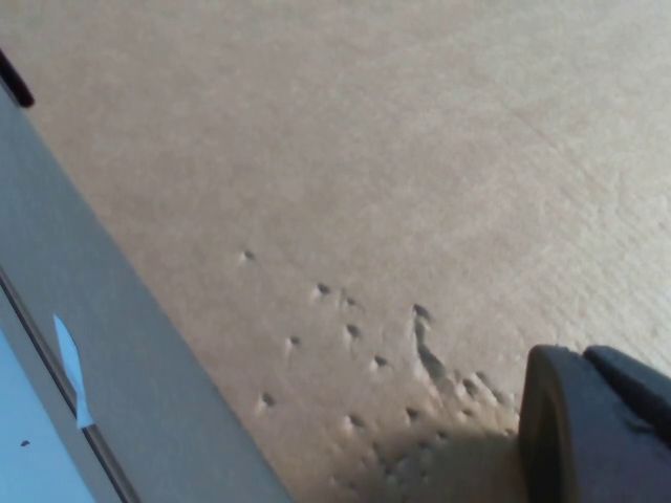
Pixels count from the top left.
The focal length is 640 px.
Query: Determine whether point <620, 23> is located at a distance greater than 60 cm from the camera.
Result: No
